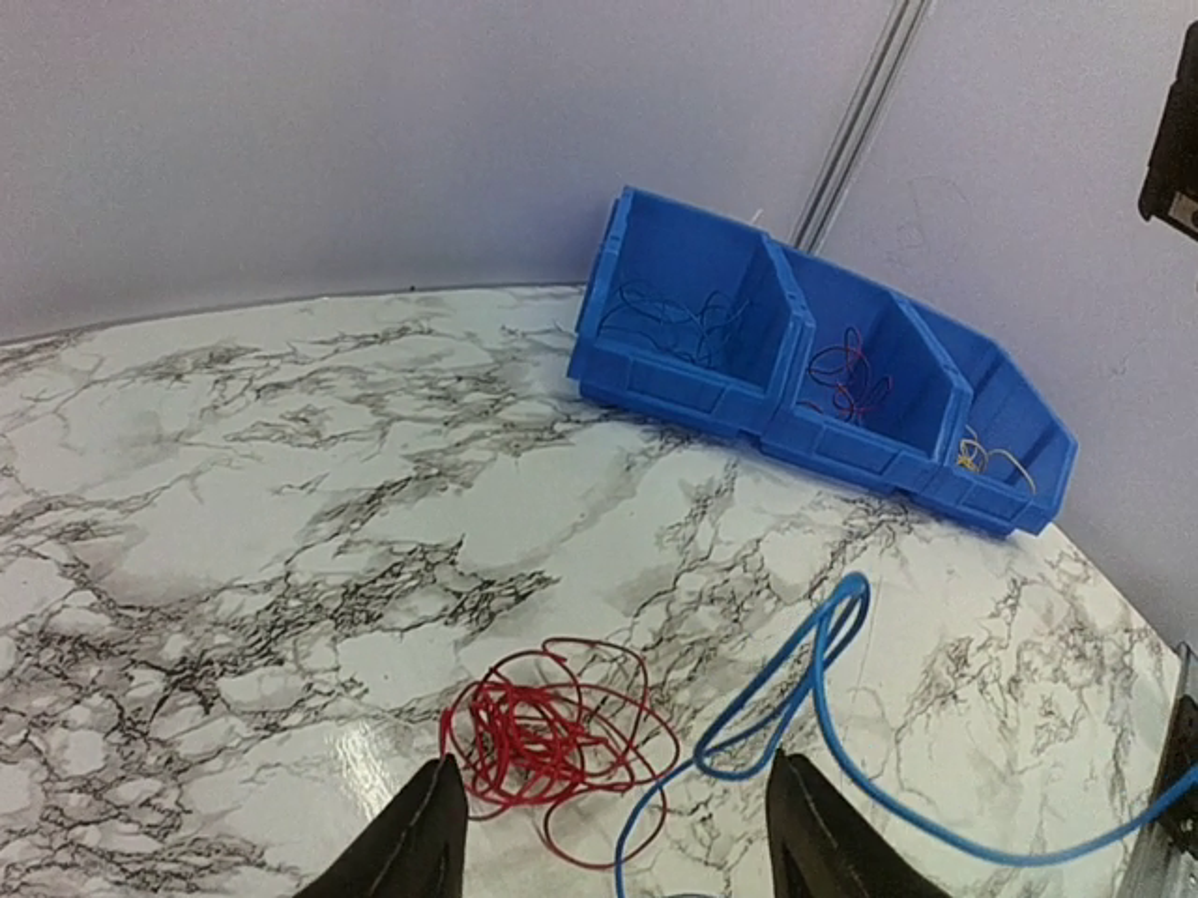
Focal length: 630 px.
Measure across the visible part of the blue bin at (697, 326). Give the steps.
Actual size ~ 16.2 cm
Edges: (589, 286), (805, 353)
Size in pixels = sqrt((805 - 589)**2 + (353 - 286)**2) = 226 px
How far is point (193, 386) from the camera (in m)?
0.358
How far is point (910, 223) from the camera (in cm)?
71.5
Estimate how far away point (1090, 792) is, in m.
0.312
